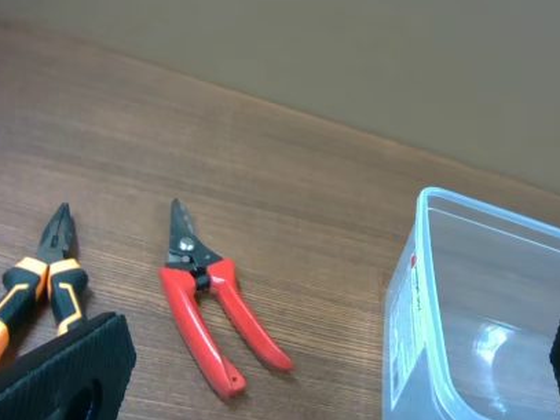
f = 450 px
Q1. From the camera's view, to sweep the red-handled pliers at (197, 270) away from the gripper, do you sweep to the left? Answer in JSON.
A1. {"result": "yes"}

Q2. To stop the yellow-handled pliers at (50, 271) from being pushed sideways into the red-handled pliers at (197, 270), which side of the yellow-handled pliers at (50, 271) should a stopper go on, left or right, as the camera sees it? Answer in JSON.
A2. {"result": "right"}

